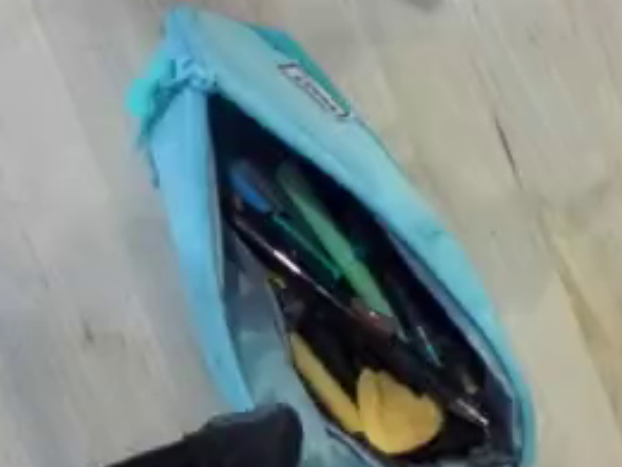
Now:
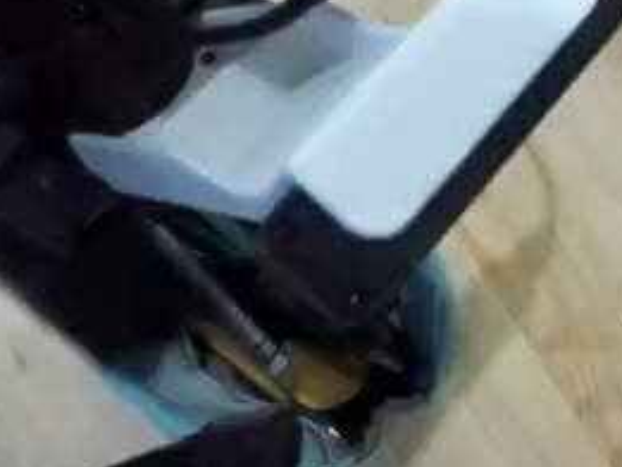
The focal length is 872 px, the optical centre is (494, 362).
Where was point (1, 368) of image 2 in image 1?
[67, 337]
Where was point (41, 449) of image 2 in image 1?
[92, 430]
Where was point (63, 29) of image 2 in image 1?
moved
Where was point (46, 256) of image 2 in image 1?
moved
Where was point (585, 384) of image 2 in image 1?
out of view
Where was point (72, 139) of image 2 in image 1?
moved
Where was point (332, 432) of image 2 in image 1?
out of view
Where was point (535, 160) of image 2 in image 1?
out of view
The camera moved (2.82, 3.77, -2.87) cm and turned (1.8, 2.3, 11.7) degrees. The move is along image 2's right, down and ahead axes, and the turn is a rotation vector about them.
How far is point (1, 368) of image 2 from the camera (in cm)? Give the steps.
In image 1: (67, 337)
Lens distortion: small
With the camera's turn undone = (67, 337) rotated by (-1.8, -2.3, -11.7) degrees = (29, 457)
Disparity in y = 457 - 368 = 89 px
Pixels from centre = 457 - 362 = 95 px
Depth = (focal length * move down - pixels from centre * move ahead) / disparity = (872 * 3.77 - 95 * (-2.87)) / 89 = (3287.44 - (-272.65)) / 89 = 3560.09 / 89 = 40.0 cm
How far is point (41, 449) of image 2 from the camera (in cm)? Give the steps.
In image 1: (92, 430)
Lens distortion: small
With the camera's turn undone = (92, 430) rotated by (-1.8, -2.3, -11.7) degrees = (73, 545)
Disparity in y = 545 - 449 = 96 px
Pixels from centre = 545 - 362 = 183 px
Depth = (focal length * move down - pixels from centre * move ahead) / disparity = (872 * 3.77 - 183 * (-2.87)) / 96 = (3287.44 - (-525.21)) / 96 = 3812.65 / 96 = 39.7 cm
